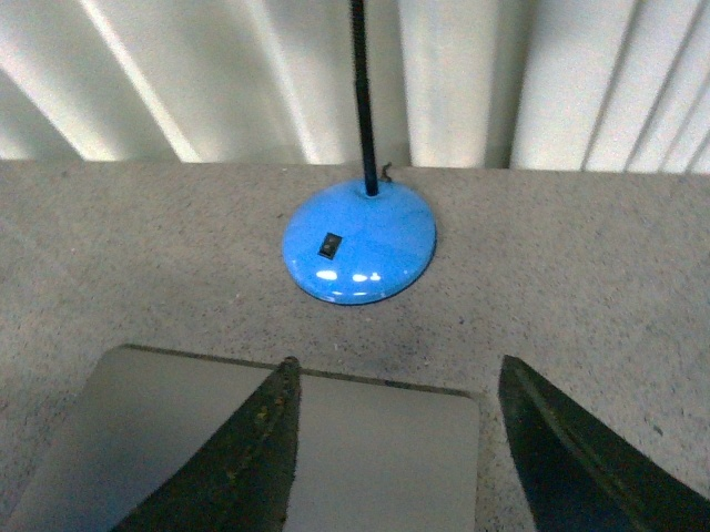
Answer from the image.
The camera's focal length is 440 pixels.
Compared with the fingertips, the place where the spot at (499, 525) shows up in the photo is lower.
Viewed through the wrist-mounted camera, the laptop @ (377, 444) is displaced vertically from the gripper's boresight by 17.5cm down.
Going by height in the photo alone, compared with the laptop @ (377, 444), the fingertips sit higher.
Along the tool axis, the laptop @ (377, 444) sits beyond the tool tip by 11.8cm.
